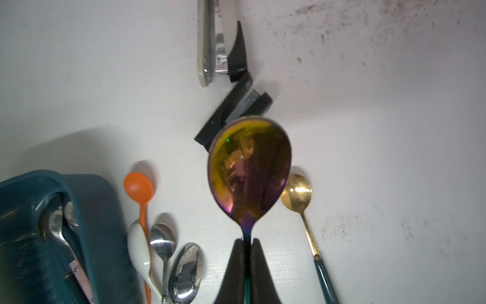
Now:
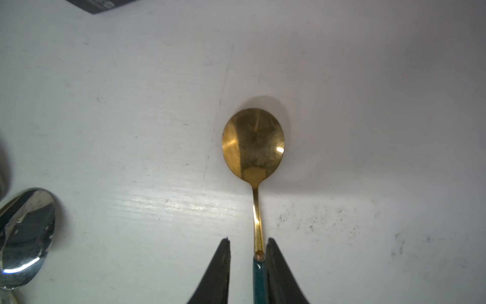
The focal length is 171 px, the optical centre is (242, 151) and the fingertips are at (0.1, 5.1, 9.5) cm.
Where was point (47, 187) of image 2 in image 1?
[195, 241]
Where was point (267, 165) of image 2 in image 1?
[305, 200]
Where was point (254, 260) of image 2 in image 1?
[315, 261]
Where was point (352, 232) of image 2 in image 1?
[371, 229]
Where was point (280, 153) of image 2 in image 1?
[310, 192]
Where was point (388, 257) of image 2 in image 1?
[404, 242]
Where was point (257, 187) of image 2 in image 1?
[303, 214]
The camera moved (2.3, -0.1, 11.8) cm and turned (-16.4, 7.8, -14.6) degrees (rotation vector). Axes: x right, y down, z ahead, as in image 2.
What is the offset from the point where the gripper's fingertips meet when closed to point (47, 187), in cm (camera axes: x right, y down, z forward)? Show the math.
Same point in image 1: (195, 241)
Lens distortion: small
With the camera's turn undone = (195, 241) rotated by (16.4, -7.8, 14.6) degrees = (160, 172)
Shift in x = 160 − 47 = 113 px
Pixels from centre = 160 − 242 = -82 px
Depth = (focal length × move right − pixels from centre × move ahead) ÷ shift = (171 × 2.3 − (-82) × 11.8) ÷ 113 = (393.3 − (-967.6)) ÷ 113 = 1360.9 ÷ 113 = 12.0 cm
Right of the camera ≈ -13.8 cm
Down from the camera ≈ 2.4 cm
Offset = (right, down, depth) − fingertips = (-13.8, 2.4, 12.0) − (0.1, 5.1, 9.5) = (-13.9, -2.7, 2.5) cm
Would closing now pinch that exact spot? no
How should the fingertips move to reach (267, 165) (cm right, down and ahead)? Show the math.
Same point in image 1: (305, 200)
Lens distortion: small
With the camera's turn undone = (305, 200) rotated by (16.4, -7.8, 14.6) degrees = (270, 160)
Shift in y = 160 − 165 = -5 px, too small to triangulate
Depth ≈ 10.8 cm
Right of the camera = (x − centre x) × depth ÷ focal length = (267 − 242) × 10.8 ÷ 171 = 1.6 cm
Down from the camera = (y − centre y) × depth ÷ focal length = (165 − 151) × 10.8 ÷ 171 = 0.9 cm
Offset = (right, down, depth) − fingertips = (1.6, 0.9, 10.8) − (0.1, 5.1, 9.5) = (1.5, -4.2, 1.3) cm
Would closing now pinch that exact spot? no
